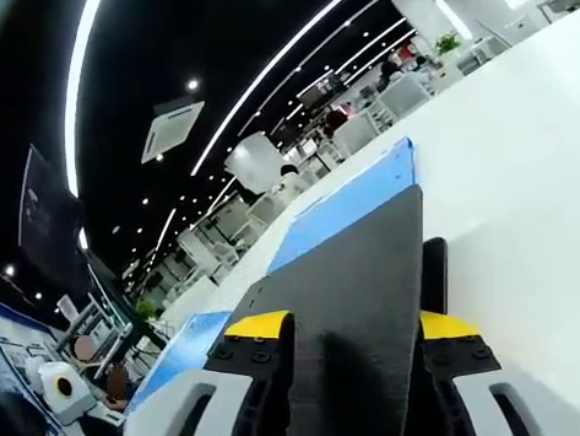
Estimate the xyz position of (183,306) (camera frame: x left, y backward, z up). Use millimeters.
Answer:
(968, -2060, -767)

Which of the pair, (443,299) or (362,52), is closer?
(443,299)

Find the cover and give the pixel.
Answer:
[348,326]

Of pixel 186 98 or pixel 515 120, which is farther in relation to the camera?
pixel 186 98

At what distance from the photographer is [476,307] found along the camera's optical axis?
0.341 feet

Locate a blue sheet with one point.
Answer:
(341, 200)

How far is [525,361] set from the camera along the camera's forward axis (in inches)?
2.35

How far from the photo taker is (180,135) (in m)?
3.72

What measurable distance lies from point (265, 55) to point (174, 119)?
1871 mm

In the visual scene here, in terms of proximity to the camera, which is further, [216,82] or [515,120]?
[216,82]

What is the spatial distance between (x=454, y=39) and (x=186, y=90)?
3.74 m

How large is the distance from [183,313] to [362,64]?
5829mm

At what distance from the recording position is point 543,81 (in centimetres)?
18.7

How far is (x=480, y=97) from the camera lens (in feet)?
1.15

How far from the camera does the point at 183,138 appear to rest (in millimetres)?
3843

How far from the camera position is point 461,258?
14.0 centimetres

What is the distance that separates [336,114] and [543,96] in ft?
8.80

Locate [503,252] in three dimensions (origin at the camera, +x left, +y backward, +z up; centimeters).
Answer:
(-12.1, -11.2, -2.3)

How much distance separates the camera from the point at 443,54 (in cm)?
238.9
